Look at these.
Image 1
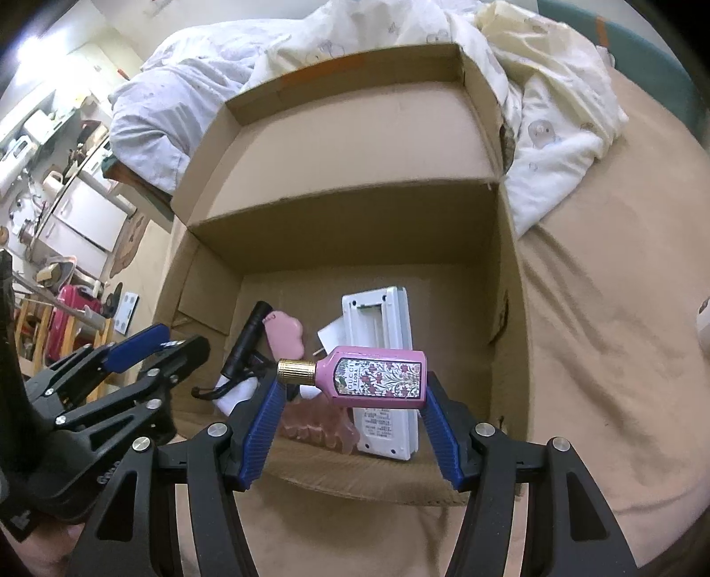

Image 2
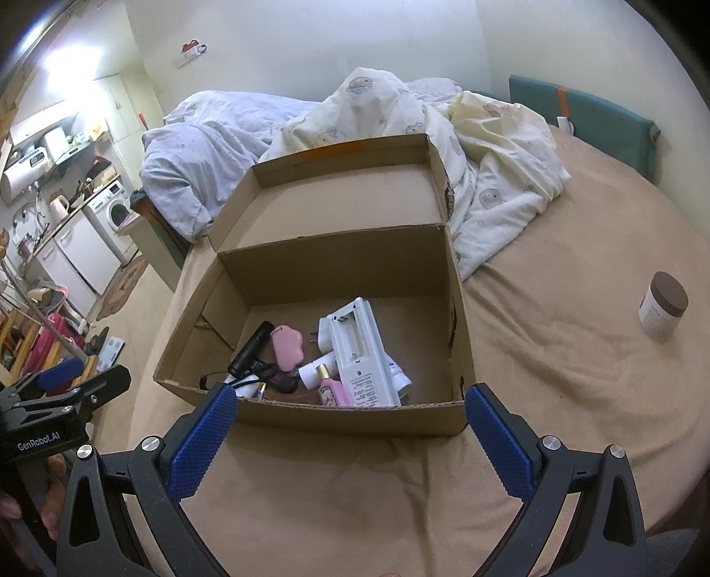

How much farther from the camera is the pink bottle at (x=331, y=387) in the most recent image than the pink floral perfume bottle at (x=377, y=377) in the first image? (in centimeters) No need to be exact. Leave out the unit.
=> 14
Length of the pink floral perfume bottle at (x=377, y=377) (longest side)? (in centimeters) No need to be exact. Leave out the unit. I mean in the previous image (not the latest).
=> 6
